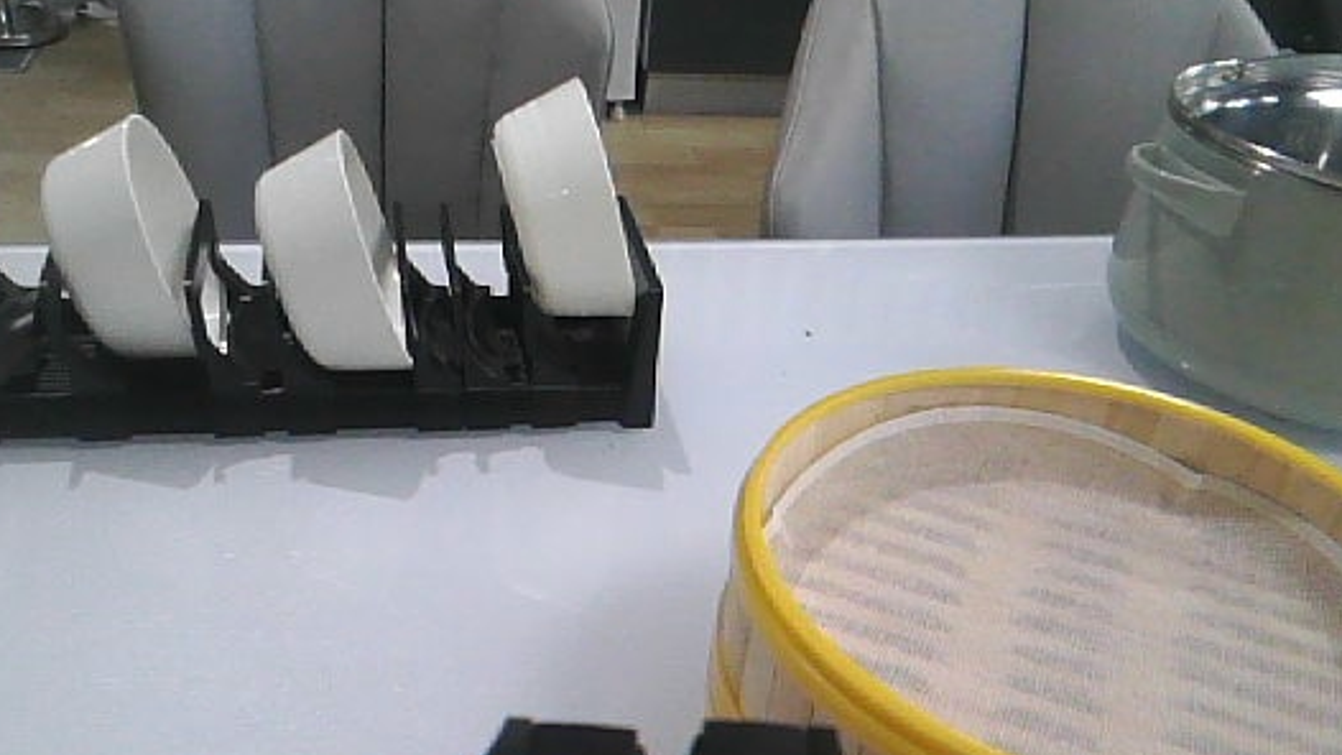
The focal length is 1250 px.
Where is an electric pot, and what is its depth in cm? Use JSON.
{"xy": [1294, 256], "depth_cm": 64.1}
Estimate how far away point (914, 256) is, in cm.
86.0
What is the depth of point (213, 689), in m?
0.475
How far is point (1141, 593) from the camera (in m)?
0.427
